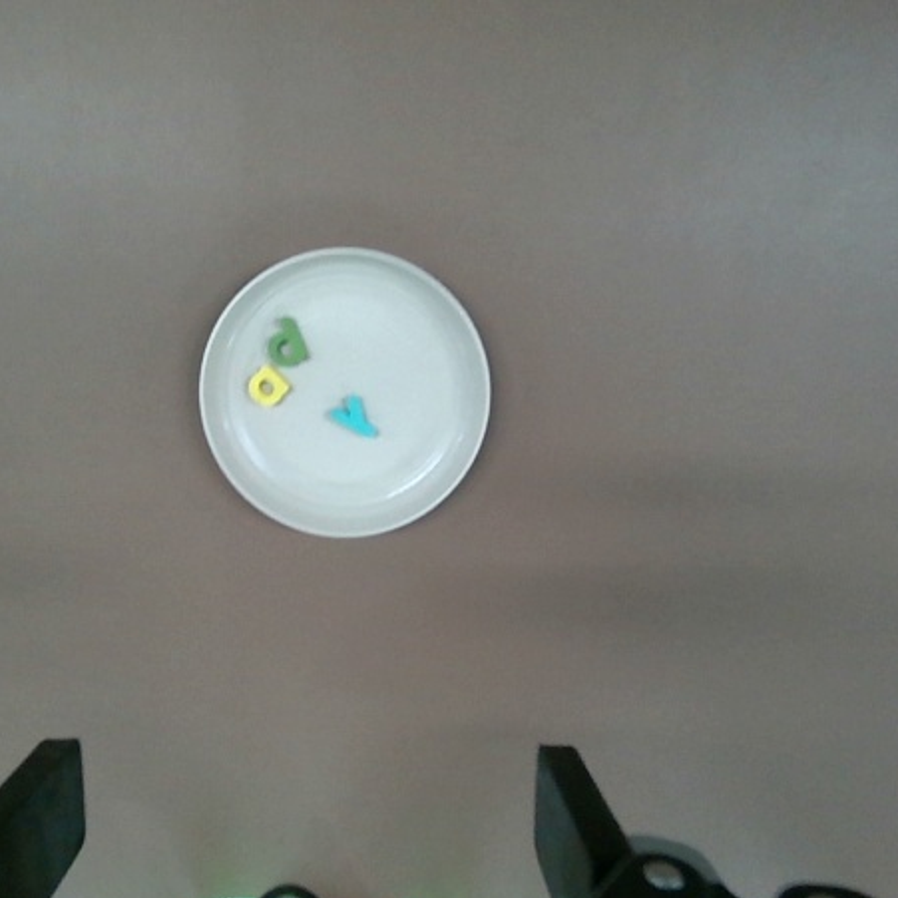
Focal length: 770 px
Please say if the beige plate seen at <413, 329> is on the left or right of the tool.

right

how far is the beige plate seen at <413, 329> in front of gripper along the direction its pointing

38.4 centimetres

